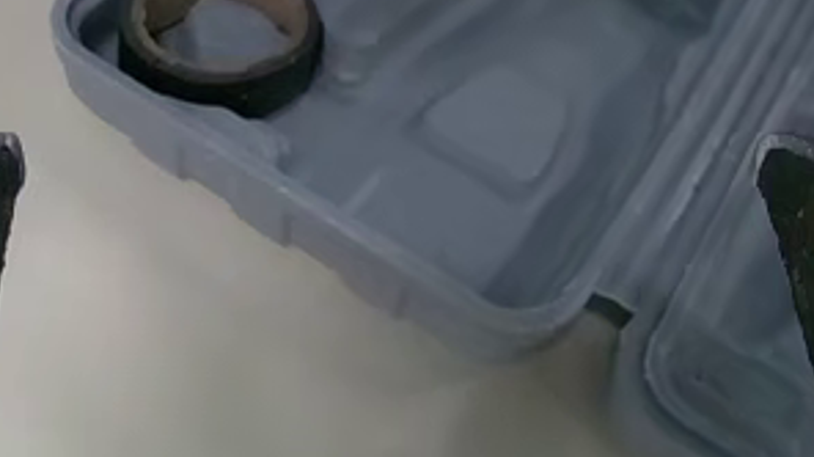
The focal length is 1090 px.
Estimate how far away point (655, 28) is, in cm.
25.3
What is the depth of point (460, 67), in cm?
23.9
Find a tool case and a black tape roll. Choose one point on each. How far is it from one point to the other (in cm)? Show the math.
Tool case: at (567, 53), depth ≈ 24.5 cm
Black tape roll: at (254, 89), depth ≈ 22.1 cm
Offset in the image plane ≈ 7.0 cm
Depth offset = 24.5 - 22.1 = 2.4 cm
Straight-line distance = √(offset in the image plane² + depth offset²) = √(7.0² + 2.4²) = 7.4 cm
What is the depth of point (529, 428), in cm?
19.4
